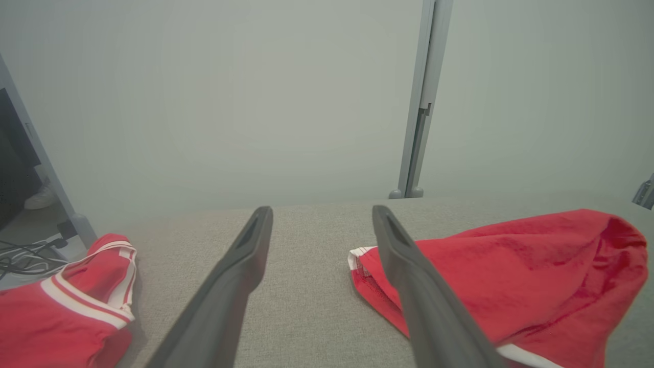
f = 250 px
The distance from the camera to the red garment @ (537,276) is 23.2 centimeters.
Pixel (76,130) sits 60.0 centimeters from the camera.
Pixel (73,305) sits 19.8 centimeters from the camera.
